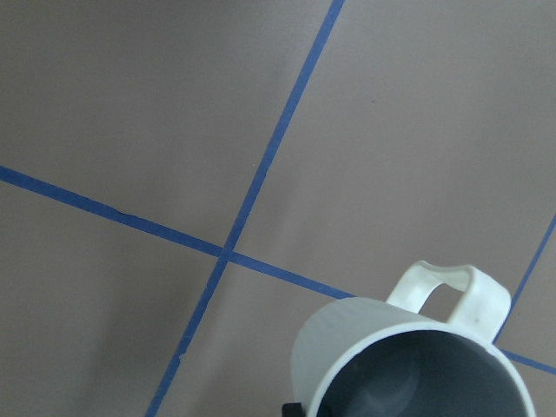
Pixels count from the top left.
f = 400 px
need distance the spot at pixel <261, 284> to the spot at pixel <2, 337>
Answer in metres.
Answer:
0.21
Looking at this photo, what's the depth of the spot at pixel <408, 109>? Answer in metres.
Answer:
0.40
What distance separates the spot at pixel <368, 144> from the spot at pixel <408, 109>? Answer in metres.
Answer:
0.06
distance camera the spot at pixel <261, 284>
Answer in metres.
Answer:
0.38
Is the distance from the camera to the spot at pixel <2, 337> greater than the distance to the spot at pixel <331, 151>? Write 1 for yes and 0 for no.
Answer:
0
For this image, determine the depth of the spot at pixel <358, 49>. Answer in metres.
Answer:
0.37
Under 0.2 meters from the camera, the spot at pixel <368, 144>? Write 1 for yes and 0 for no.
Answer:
0
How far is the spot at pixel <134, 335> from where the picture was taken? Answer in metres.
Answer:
0.35
